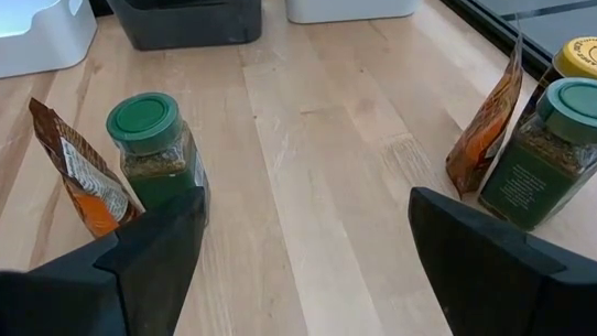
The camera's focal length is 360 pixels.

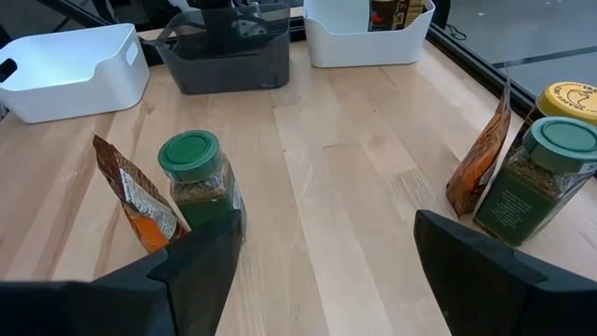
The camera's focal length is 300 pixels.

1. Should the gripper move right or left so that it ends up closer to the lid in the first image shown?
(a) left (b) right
(b) right
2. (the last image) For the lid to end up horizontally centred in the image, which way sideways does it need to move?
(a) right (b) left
(a) right
